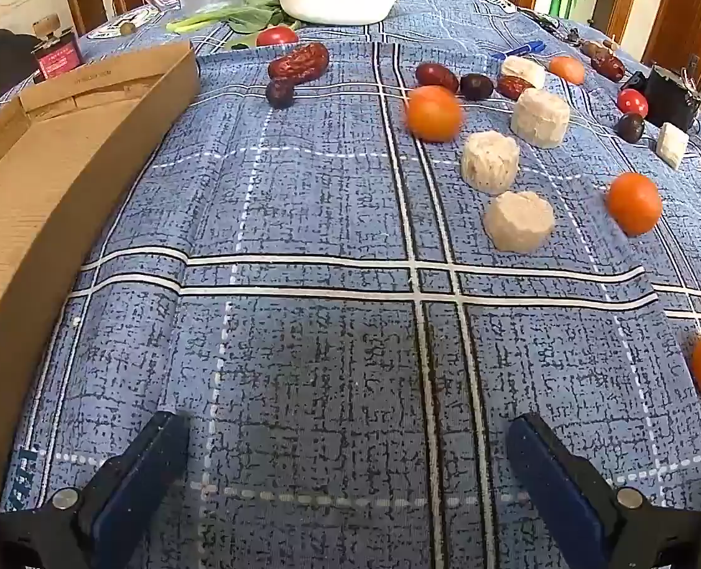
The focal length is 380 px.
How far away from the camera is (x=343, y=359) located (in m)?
0.124

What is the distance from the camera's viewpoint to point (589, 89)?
26.8 cm

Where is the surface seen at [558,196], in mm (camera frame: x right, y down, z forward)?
(109, -47, 176)

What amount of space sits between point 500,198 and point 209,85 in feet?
0.740

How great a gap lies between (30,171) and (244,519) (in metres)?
0.270

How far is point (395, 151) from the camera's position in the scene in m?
0.192

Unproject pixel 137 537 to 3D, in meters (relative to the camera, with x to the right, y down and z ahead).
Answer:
(-0.050, 0.058, 0.064)

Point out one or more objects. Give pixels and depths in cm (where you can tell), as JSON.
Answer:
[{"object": "blue plaid cloth", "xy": [325, 233], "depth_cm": 15.5}, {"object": "shallow cardboard tray", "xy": [8, 233]}]

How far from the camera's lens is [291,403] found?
115 mm

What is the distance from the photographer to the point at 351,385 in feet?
0.389

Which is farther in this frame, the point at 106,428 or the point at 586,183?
the point at 586,183

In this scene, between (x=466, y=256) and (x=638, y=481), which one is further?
(x=466, y=256)

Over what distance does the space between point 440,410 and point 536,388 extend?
3.6cm

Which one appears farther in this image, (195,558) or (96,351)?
(96,351)

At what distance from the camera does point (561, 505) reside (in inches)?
2.66

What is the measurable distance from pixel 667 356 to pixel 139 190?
264mm

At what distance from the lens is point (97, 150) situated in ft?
0.456

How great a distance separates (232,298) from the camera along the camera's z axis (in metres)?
0.137
